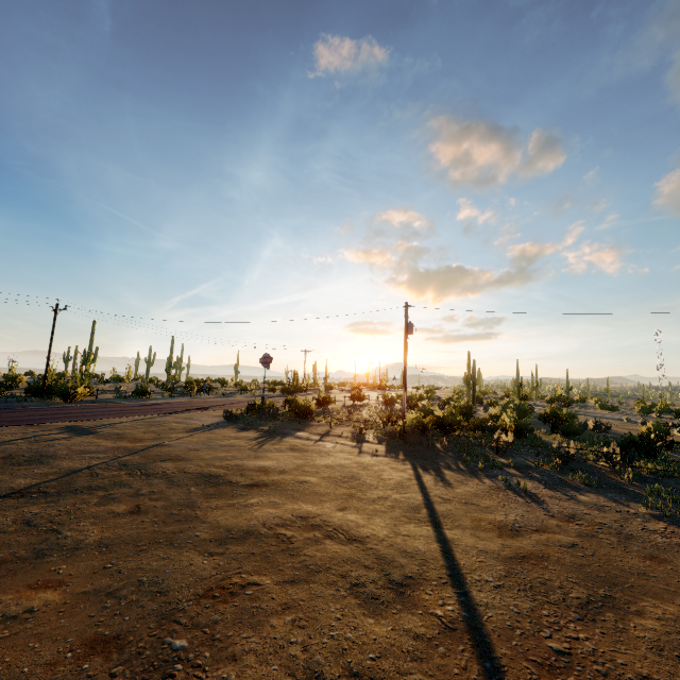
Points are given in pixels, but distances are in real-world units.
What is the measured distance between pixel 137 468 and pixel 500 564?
426 inches

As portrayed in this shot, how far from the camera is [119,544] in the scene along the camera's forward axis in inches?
260

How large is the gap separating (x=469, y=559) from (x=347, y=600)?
2.82 metres

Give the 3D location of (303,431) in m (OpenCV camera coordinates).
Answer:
(-2.19, 5.49, 20.33)

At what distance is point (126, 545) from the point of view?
657 centimetres

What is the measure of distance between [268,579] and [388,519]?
3.65m

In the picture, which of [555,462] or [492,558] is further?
[555,462]

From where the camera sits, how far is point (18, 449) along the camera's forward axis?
12250mm

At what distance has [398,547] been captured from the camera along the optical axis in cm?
700

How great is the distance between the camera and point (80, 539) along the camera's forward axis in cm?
666

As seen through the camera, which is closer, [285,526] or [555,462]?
[285,526]

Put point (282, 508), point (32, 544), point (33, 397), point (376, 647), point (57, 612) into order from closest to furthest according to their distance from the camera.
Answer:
point (376, 647) < point (57, 612) < point (32, 544) < point (282, 508) < point (33, 397)

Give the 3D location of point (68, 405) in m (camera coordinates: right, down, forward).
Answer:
(-20.82, 5.01, 26.08)

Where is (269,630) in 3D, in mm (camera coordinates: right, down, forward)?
(-948, 3900, 4562)

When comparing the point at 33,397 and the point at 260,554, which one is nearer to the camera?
the point at 260,554

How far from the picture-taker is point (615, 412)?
189 feet

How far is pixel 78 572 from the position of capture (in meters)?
5.68

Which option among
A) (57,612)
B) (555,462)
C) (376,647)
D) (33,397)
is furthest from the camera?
(33,397)

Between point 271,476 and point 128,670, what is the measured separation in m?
7.31

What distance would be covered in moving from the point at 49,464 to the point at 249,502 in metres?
7.37

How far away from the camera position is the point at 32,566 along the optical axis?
5.78 m

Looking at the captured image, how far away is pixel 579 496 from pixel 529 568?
247 inches

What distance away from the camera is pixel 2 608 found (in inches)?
187
